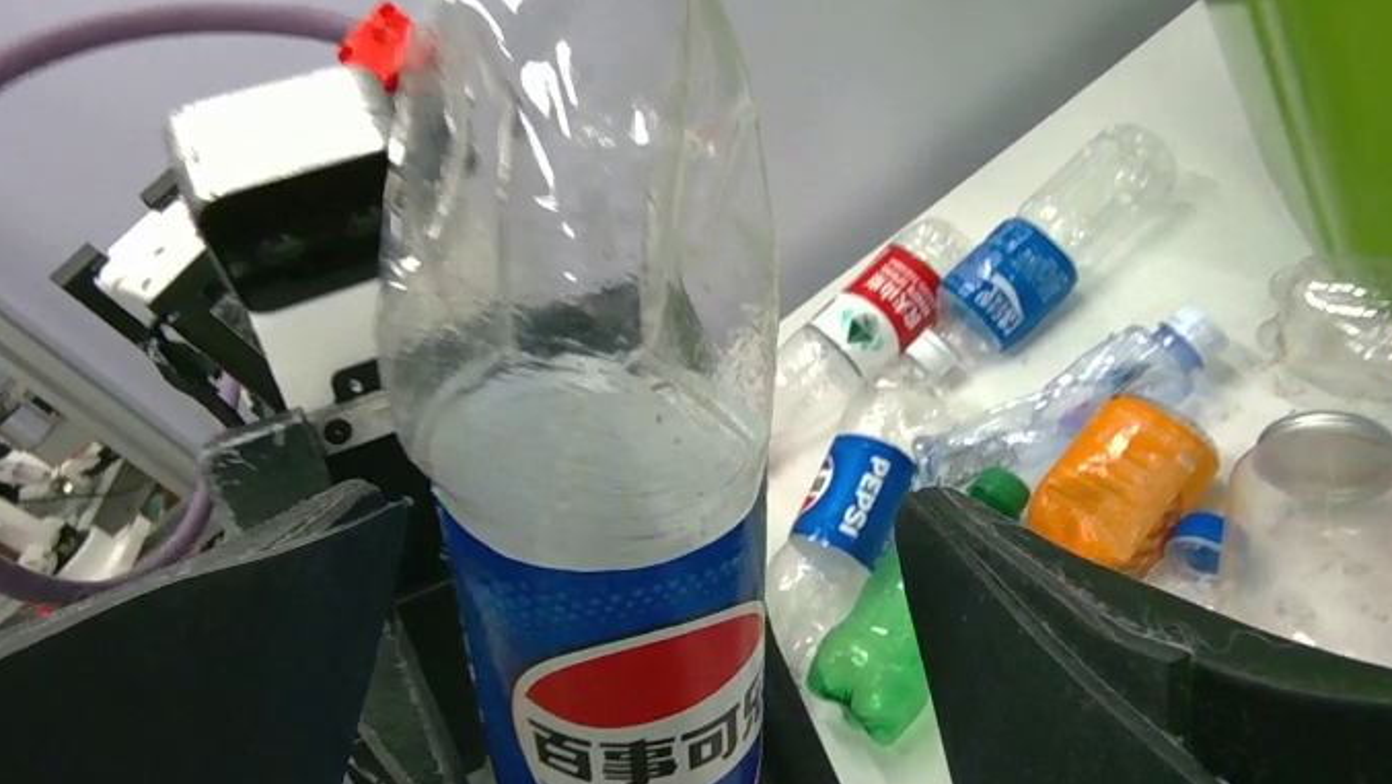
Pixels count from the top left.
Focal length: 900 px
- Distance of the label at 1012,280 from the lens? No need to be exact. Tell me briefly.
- Maybe 58 cm.
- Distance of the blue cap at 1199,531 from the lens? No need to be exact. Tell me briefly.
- Maybe 42 cm.
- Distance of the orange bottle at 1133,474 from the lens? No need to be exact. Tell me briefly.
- Maybe 43 cm.
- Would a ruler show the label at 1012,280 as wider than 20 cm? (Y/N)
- N
